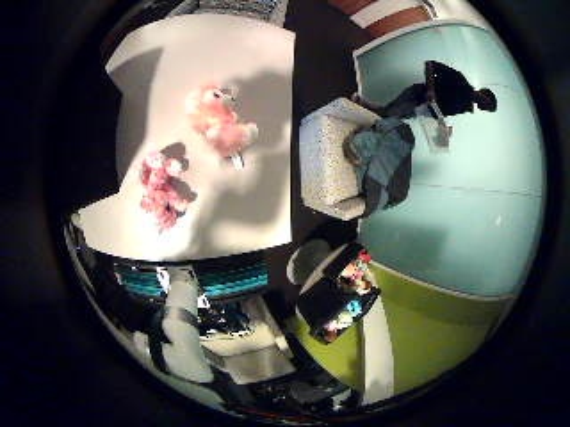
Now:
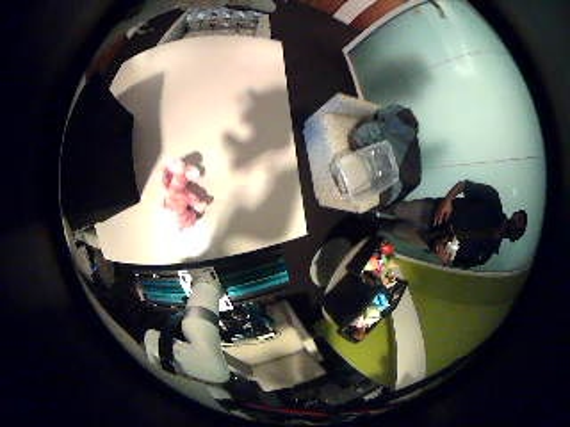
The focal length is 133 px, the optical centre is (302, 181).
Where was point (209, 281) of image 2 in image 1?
[187, 280]
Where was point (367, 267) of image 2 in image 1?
[344, 273]
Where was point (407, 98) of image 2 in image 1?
[408, 113]
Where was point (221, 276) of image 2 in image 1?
[199, 275]
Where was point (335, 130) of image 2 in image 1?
[331, 134]
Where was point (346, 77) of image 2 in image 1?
[353, 81]
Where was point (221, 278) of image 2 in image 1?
[199, 277]
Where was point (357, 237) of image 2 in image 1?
[337, 243]
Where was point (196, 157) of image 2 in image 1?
[180, 149]
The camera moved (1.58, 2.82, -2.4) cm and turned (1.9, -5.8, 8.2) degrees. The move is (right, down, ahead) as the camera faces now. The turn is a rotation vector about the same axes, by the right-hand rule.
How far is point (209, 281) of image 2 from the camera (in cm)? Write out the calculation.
Match in image 1: (187, 280)
Lens distortion: too large to triangulate
Estimated depth ≈ 29.1 cm
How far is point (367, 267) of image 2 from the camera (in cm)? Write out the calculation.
Match in image 1: (344, 273)
Lens distortion: too large to triangulate
Estimated depth ≈ 78.2 cm
